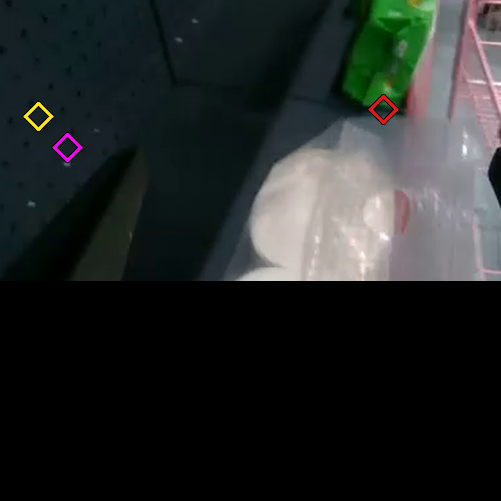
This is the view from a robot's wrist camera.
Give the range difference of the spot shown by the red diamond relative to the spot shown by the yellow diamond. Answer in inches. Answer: Estimated 4.8 inches.
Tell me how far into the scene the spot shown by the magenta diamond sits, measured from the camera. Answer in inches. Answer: The spot shown by the magenta diamond sits about 15.6 inches away.
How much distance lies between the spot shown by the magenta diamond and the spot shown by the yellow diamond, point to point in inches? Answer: They're about 1.6 inches apart.
